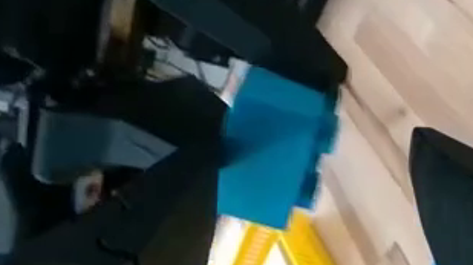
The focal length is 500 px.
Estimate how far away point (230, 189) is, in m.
0.113
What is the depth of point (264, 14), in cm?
12.4
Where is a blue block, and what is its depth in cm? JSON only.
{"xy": [282, 121], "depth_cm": 10.7}
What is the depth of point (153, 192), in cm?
7.5
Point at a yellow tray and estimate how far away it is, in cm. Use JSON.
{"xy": [294, 244], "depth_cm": 46.7}
